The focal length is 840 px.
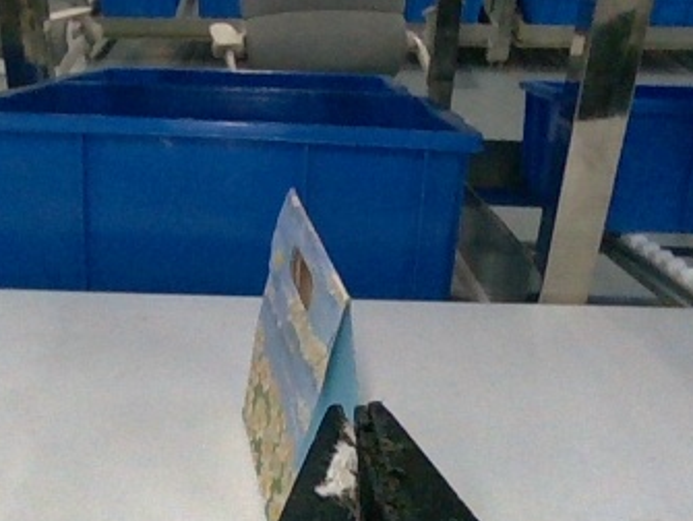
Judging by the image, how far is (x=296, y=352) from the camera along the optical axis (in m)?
0.423

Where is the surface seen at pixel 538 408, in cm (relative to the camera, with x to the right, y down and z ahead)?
(12.6, 9.7, 56.1)

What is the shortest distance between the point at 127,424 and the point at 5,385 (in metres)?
0.097

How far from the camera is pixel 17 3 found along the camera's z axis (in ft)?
3.960

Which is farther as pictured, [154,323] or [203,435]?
[154,323]

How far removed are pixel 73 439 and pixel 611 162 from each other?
1.392ft

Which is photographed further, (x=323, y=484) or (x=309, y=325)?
(x=309, y=325)

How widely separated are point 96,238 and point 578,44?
418mm

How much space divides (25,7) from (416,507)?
1.299 metres

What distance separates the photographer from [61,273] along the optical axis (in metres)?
0.715

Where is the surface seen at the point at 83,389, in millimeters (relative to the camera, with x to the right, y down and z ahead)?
(-175, 86, 544)

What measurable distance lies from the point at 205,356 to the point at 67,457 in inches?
5.08

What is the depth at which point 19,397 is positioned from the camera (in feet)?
1.751

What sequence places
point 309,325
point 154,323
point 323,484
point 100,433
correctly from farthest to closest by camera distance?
point 154,323 > point 100,433 > point 309,325 > point 323,484

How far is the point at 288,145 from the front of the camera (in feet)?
2.259

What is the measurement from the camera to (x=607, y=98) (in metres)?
0.604

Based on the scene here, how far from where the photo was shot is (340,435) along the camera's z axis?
10.1 centimetres

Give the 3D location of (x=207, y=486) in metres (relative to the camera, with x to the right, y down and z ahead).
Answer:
(-0.079, 0.130, 0.474)

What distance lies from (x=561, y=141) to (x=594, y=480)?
10.14 inches

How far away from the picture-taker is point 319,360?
1.279ft

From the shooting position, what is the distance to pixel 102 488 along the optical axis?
46.7 centimetres

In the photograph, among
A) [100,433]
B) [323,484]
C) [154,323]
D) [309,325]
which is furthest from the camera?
[154,323]
